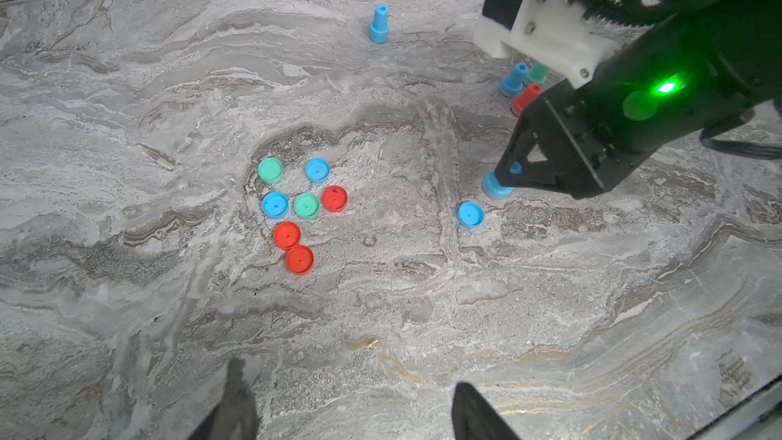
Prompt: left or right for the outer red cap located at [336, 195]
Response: Confirmed: left.

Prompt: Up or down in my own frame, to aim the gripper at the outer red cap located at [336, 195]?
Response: The gripper should go down.

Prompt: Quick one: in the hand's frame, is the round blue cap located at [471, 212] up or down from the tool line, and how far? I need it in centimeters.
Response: Move the gripper 6.9 cm down.

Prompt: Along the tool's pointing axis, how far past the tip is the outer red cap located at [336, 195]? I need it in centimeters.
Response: Something like 25.8 cm.

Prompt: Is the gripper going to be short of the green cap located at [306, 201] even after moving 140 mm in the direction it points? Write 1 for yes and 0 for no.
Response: 1

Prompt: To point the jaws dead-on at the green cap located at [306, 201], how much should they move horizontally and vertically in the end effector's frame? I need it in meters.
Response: It's 0.048 m to the left and 0.056 m down.

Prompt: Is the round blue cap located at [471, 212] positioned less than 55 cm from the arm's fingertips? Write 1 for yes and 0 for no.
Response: 1

